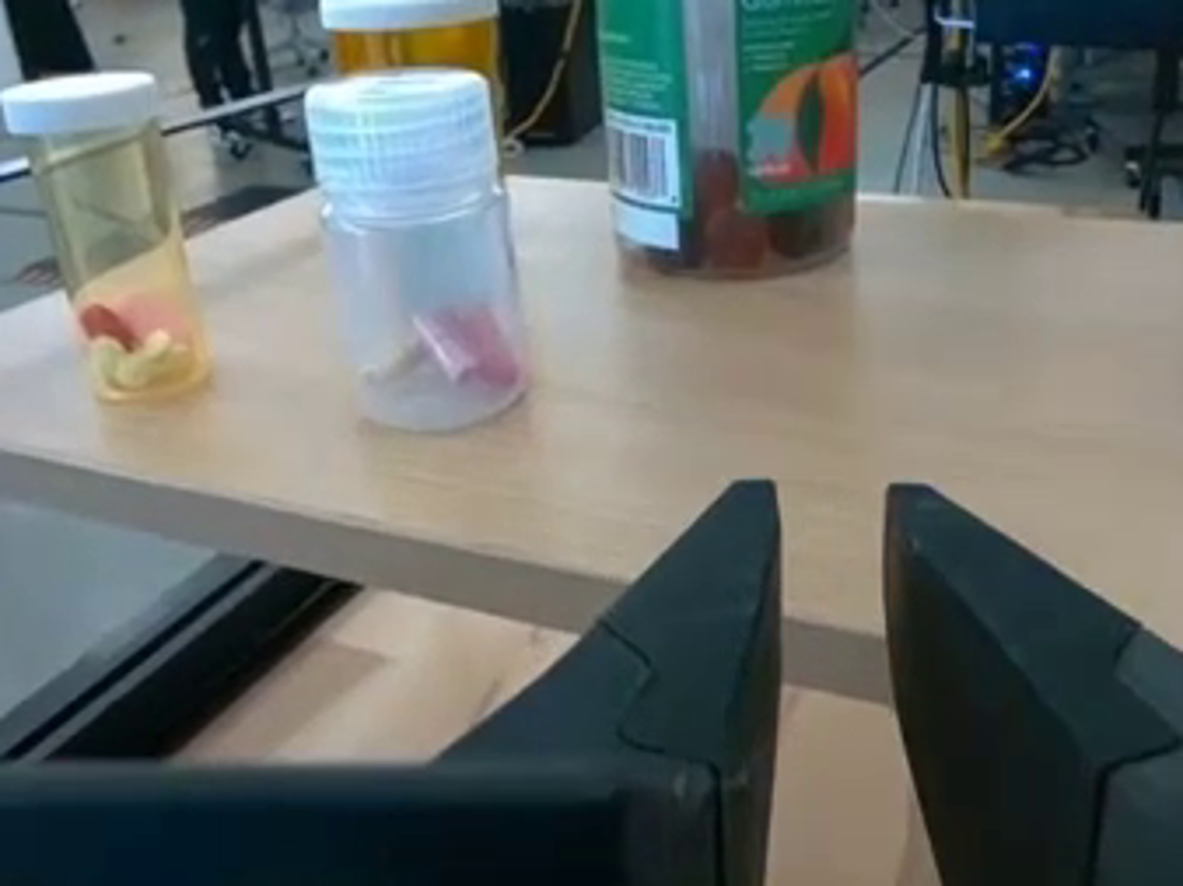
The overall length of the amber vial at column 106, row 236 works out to 2.5 inches.
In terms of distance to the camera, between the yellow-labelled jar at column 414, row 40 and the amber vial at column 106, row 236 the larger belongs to the yellow-labelled jar.
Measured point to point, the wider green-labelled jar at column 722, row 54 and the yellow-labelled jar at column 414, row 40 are 3.3 inches apart.
